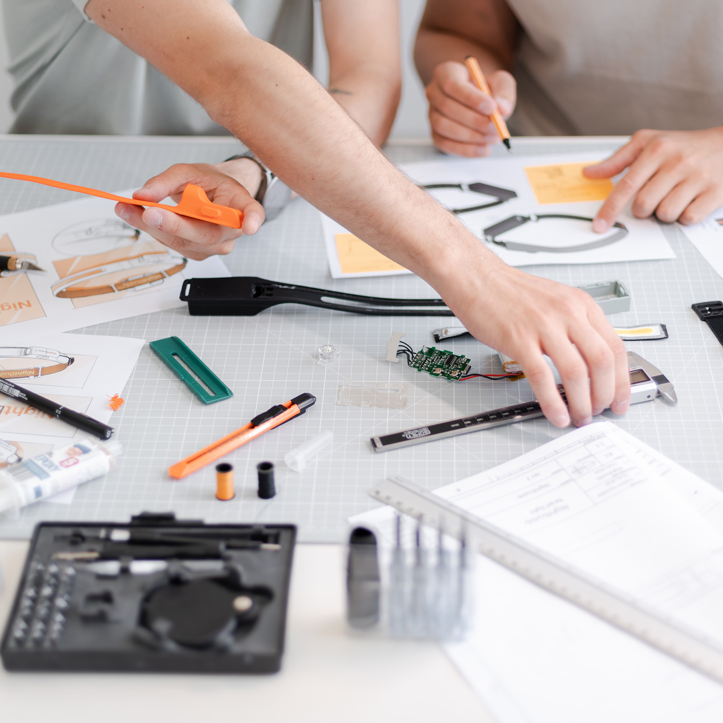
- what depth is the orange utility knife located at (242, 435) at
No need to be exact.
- 30 in.
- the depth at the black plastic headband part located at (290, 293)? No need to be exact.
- 34 in.
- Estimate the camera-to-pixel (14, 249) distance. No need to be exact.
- 37 in.
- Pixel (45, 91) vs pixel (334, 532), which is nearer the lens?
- Pixel (334, 532).
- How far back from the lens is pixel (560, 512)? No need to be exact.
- 28 in.
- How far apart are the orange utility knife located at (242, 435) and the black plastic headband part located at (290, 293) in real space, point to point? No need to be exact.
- 6 in.
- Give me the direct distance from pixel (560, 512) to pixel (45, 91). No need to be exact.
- 29 in.
